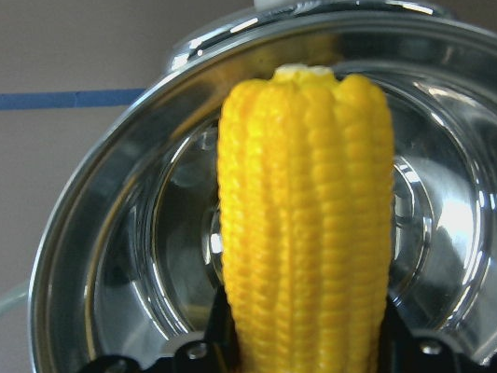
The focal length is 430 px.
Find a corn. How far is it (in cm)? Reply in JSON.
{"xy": [305, 148], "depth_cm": 11.8}
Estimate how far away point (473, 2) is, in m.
0.268
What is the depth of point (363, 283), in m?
0.127
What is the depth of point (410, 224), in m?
0.264
